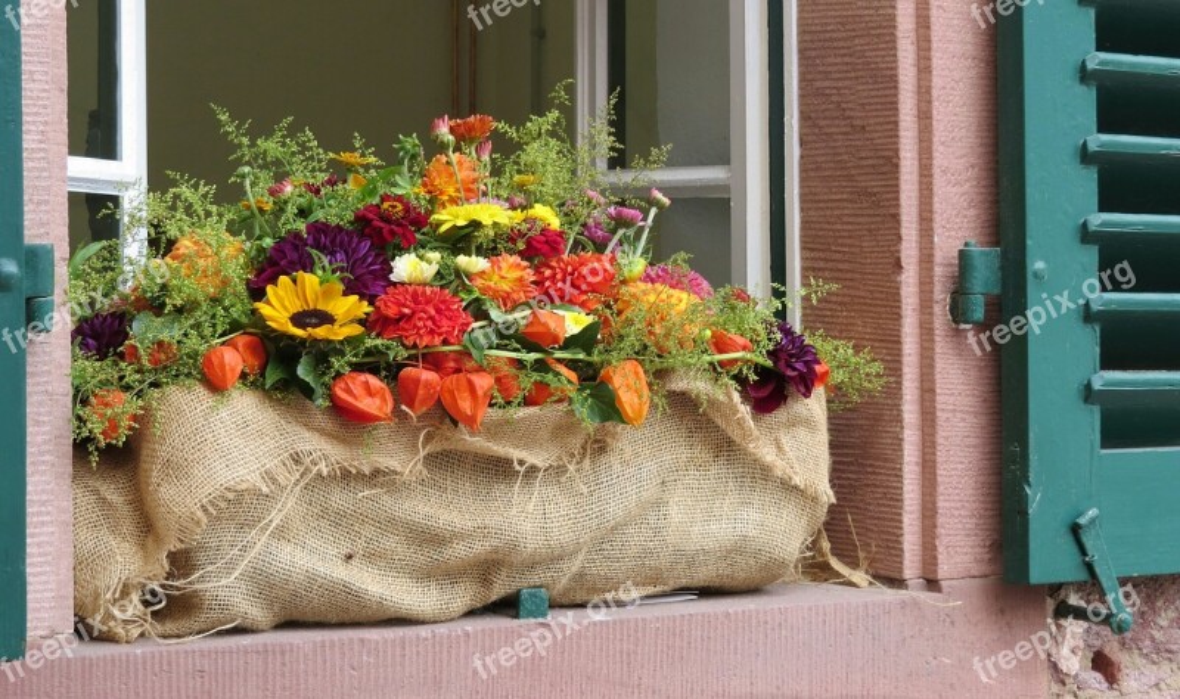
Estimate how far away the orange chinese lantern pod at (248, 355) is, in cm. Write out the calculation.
Opposite edges: (236, 335), (263, 370)
Physical size ≈ 5.8 cm
Size in pixels = √((263 - 236)² + (370 - 335)²) = 44 px
Focal length ≈ 1640 px
Distance = focal length · physical size / size in pixels = 1640 · 5.8 / 44 = 216.2 cm
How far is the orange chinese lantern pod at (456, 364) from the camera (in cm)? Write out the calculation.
Opposite edges: (422, 364), (479, 364)
Physical size ≈ 7.6 cm
Size in pixels = 479 - 422 = 57 px
Distance = focal length · physical size / size in pixels = 1640 · 7.6 / 57 = 218.7 cm
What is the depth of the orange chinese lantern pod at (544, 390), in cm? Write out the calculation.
Opposite edges: (553, 359), (528, 405)
Physical size ≈ 7.3 cm
Size in pixels = √((553 - 528)² + (405 - 359)²) = 52 px
Distance = focal length · physical size / size in pixels = 1640 · 7.3 / 52 = 230.2 cm
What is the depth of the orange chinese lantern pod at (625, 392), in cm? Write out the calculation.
Opposite edges: (609, 365), (643, 422)
Physical size ≈ 9.1 cm
Size in pixels = √((643 - 609)² + (422 - 365)²) = 66 px
Distance = focal length · physical size / size in pixels = 1640 · 9.1 / 66 = 226.1 cm
